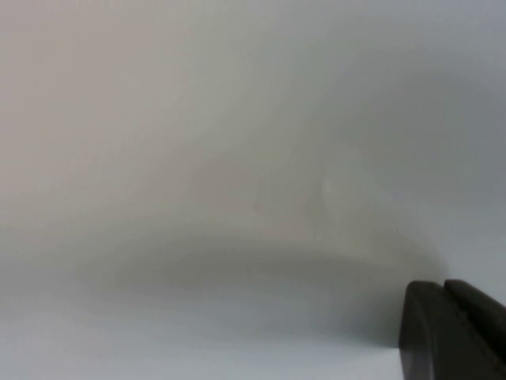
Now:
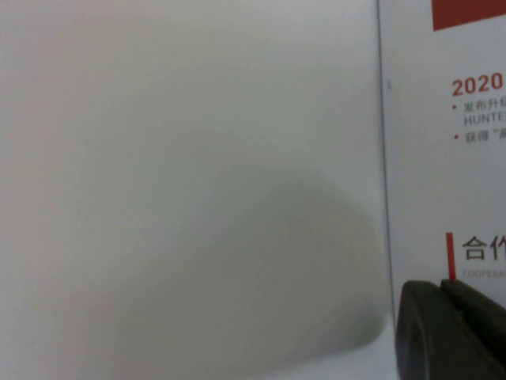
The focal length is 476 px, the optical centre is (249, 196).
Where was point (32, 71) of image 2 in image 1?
out of view
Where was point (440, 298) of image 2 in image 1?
on the gripper
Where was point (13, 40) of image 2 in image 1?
out of view
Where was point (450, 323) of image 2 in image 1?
on the gripper
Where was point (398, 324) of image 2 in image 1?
on the gripper
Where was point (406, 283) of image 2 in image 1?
on the gripper
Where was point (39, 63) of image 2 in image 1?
out of view
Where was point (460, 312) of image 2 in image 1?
on the gripper
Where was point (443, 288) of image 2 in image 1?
on the gripper
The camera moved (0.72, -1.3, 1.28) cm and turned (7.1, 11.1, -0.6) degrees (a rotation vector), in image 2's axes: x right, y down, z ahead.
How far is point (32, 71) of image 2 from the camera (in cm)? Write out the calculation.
Match in image 1: out of view, so can't triangulate
Depth by eye ≈ 10.6 cm
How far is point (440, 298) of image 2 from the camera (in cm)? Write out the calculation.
Match in image 1: it moves with the camera, so can't triangulate
Depth by eye ≈ 10.0 cm
